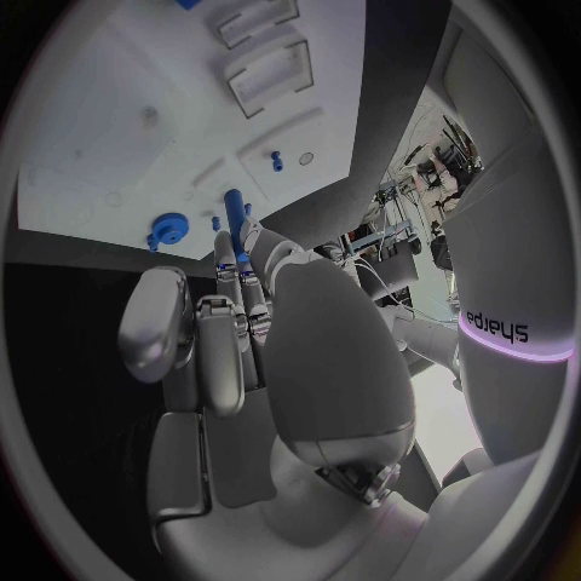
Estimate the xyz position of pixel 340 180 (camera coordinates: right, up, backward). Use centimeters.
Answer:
(11.7, 18.5, -30.6)

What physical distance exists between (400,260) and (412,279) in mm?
176

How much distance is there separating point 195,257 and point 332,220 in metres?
0.415

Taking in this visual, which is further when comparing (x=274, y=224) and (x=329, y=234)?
(x=329, y=234)

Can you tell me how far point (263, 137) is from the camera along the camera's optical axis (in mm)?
160

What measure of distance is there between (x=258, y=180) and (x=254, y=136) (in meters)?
0.067

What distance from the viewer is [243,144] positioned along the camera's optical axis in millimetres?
160

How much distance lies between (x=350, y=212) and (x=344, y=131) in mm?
327

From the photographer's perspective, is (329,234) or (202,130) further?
(329,234)

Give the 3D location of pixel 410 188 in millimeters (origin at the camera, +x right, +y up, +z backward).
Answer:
(2232, 1444, -2175)

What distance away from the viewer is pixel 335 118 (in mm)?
158

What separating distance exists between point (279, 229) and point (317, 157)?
0.719 ft

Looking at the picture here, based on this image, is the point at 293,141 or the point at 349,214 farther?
the point at 349,214

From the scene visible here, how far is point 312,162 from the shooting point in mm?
224

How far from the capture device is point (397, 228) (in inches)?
47.67

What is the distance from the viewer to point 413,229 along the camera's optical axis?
45.06 inches

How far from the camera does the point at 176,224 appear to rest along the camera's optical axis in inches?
8.31

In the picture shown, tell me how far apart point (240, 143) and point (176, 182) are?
89mm

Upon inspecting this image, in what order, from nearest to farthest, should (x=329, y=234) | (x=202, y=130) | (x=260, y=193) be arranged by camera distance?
(x=202, y=130), (x=260, y=193), (x=329, y=234)

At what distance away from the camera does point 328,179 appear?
285 millimetres

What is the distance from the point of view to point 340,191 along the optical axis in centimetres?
34.9

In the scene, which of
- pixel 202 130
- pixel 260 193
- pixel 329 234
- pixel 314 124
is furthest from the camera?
pixel 329 234

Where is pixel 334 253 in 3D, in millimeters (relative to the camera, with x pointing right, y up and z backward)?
(509, 297, -1628)
